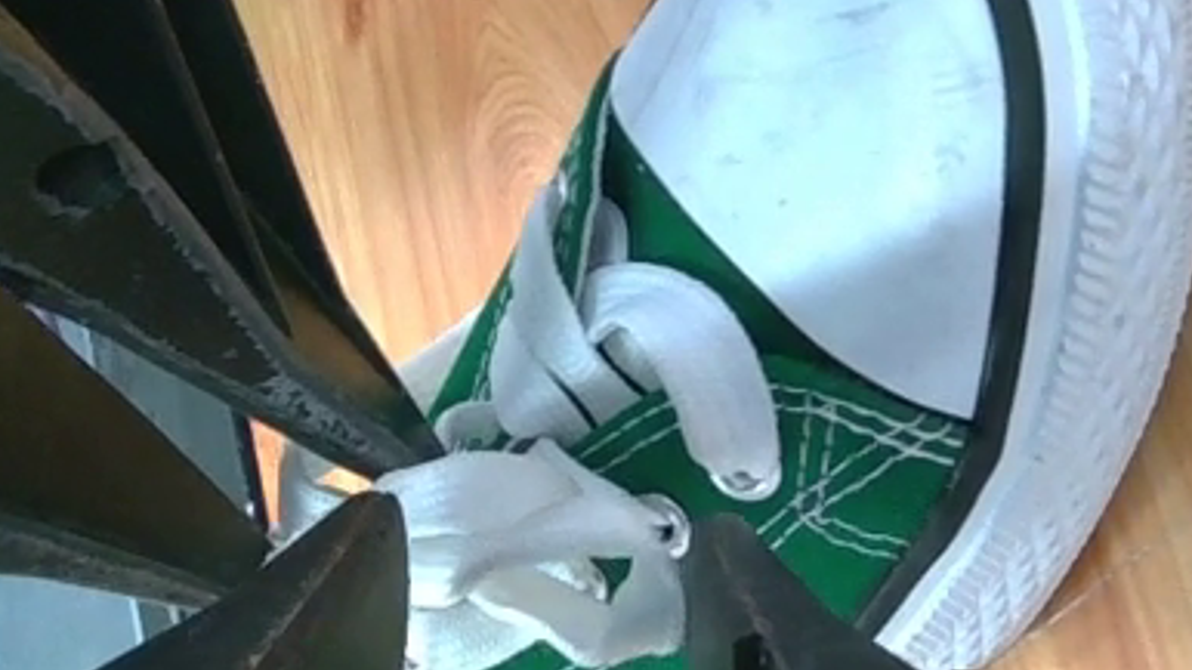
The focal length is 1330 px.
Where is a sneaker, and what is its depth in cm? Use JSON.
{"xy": [822, 335], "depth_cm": 15.3}
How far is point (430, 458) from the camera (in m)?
0.18
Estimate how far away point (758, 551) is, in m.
0.12
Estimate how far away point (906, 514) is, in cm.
15.7
